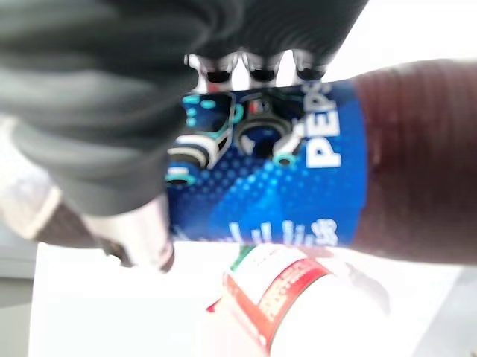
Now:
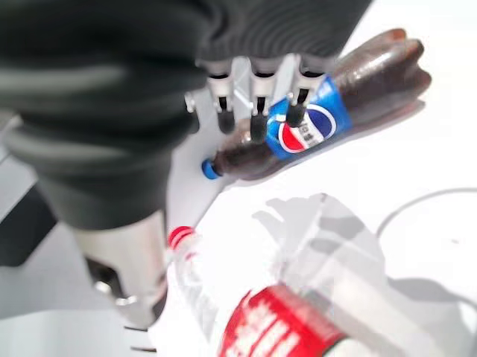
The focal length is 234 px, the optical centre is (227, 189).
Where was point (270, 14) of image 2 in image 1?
on the gripper
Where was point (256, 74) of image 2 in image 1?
on the gripper
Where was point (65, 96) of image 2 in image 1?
on the gripper
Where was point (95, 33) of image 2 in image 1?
on the gripper
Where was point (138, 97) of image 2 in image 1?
on the gripper
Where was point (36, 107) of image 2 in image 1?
on the gripper
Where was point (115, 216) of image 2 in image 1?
on the gripper
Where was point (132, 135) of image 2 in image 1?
on the gripper
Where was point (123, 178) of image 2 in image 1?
on the gripper
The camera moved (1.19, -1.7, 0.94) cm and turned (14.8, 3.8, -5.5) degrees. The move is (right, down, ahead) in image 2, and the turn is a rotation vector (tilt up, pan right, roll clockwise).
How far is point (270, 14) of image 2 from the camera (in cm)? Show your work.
In image 1: it moves with the camera, so can't triangulate
Depth ≈ 6.3 cm
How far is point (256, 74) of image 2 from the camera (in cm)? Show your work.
In image 1: it moves with the camera, so can't triangulate
Depth ≈ 13.3 cm
